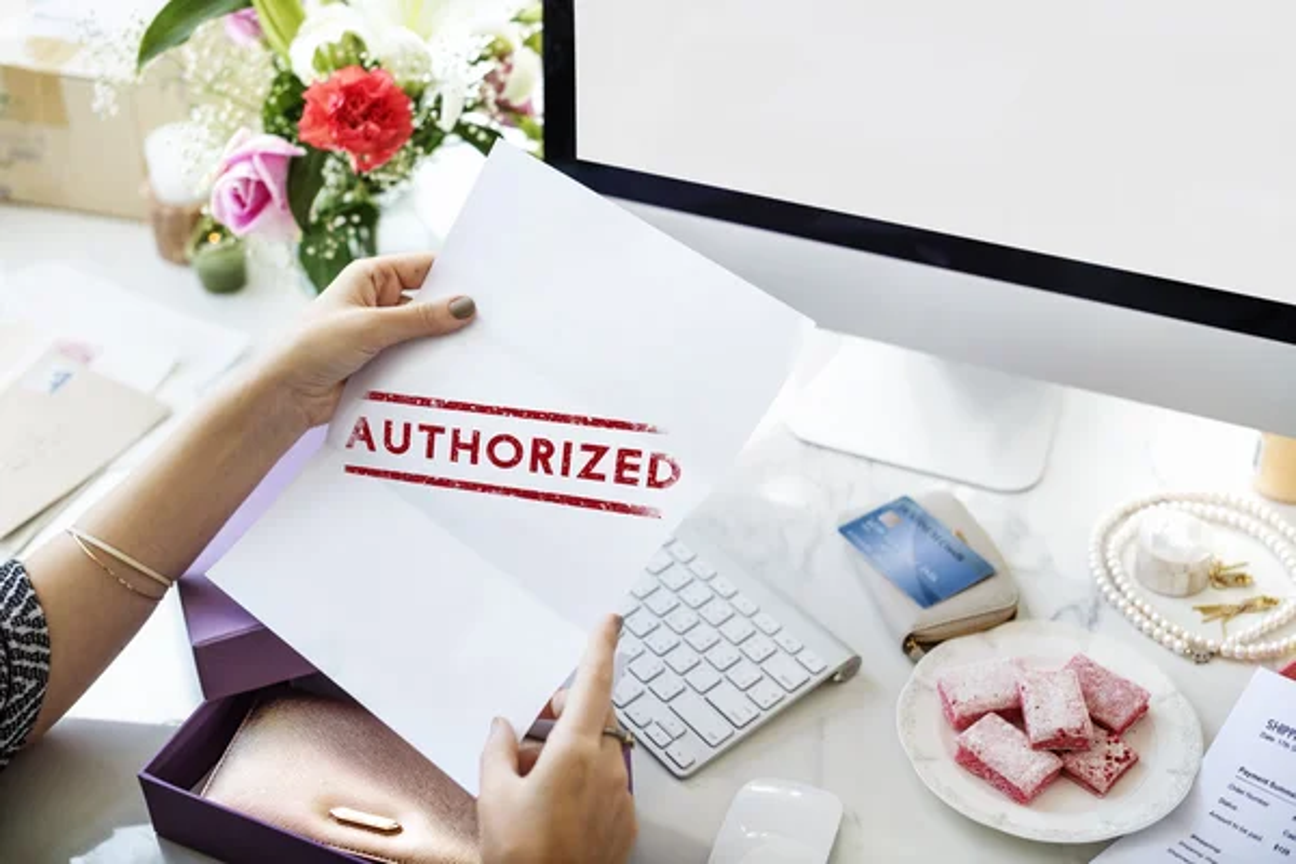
nearer of the white plate and the surface at (834, 493) = white plate
nearer of the surface at (467, 694) and the monitor stand = surface at (467, 694)
nearer of the leather wallet near (953, 608) and the white paper near (515, 554) = white paper
nearer of the box lid and the surface at (1107, 433) = box lid
the monitor stand near (929, 415) distance from the surface at (467, 694) (metres) = 0.49
